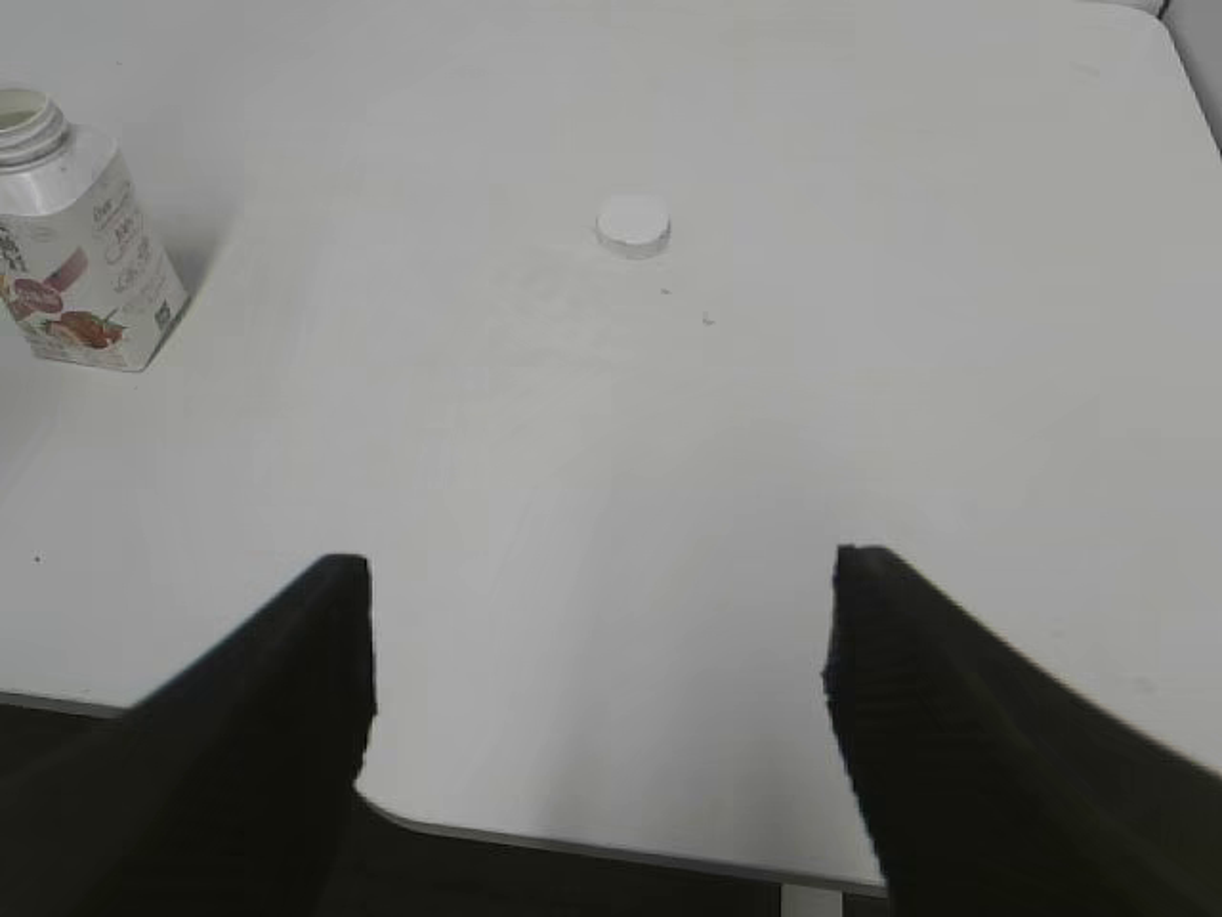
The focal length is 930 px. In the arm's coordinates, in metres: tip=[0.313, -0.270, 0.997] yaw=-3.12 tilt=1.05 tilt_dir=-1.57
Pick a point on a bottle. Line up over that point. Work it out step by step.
Bottle: pixel (90, 287)
Where the gripper would land: (575, 910)
Offset right in the picture ≈ -0.202 m
Offset up in the picture ≈ 0.230 m
Picture right, in the arm's axes = (cos(yaw), sin(yaw)) = (cos(-3.12), sin(-3.12)) = (-1.000, -0.022)
Picture up, in the arm's axes = (-sin(yaw), cos(yaw)) = (0.022, -1.000)
Move = offset right × picture right + offset up × picture up = -0.202 × (-1.000, -0.022) + 0.230 × (0.022, -1.000) = (0.207, -0.226) m
New position = tip + move = (0.313, -0.270) + (0.207, -0.226) = (0.520, -0.496) m
Length of the move = √(0.207² + (-0.226)²) = 0.306 m
Lined up before moving (within 0.02 m)? 0.306 ≥ 0.02, so no
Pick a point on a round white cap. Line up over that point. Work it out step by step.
Round white cap: pixel (634, 224)
Where the gripper would land: (575, 910)
Offset right in the picture ≈ 0.032 m
Offset up in the picture ≈ 0.328 m
Picture right, in the arm's axes = (cos(yaw), sin(yaw)) = (cos(-3.12), sin(-3.12)) = (-1.000, -0.022)
Picture up, in the arm's axes = (-sin(yaw), cos(yaw)) = (0.022, -1.000)
Move = offset right × picture right + offset up × picture up = 0.032 × (-1.000, -0.022) + 0.328 × (0.022, -1.000) = (-0.025, -0.329) m
New position = tip + move = (0.313, -0.270) + (-0.025, -0.329) = (0.288, -0.599) m
Length of the move = √((-0.025)² + (-0.329)²) = 0.330 m
Lined up before moving (within 0.02 m)? 0.330 ≥ 0.02, so no
